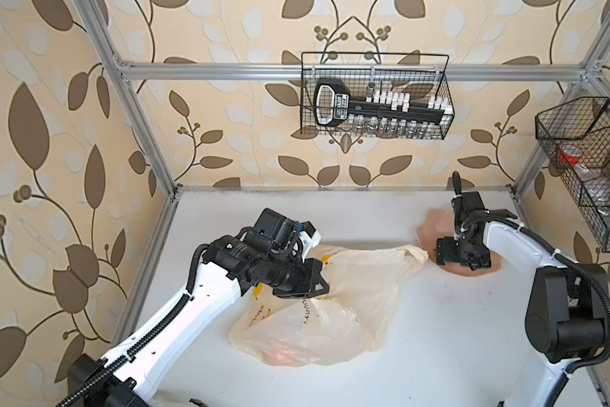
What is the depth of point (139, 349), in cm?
42.7
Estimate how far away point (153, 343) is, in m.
0.438
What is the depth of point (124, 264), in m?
0.993
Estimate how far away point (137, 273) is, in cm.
108.5
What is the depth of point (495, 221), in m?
0.672
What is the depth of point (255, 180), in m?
1.240
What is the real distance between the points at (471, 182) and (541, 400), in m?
0.800
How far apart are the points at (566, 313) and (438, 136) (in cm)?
52.7
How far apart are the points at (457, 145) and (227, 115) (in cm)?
69.5
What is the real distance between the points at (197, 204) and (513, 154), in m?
1.031
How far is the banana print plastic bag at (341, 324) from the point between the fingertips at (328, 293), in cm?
6.7
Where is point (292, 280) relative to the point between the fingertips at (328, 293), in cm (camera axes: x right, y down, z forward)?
-6.4, -4.1, -9.7
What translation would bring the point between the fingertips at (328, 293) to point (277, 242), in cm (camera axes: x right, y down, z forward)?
-8.6, -10.9, -13.5
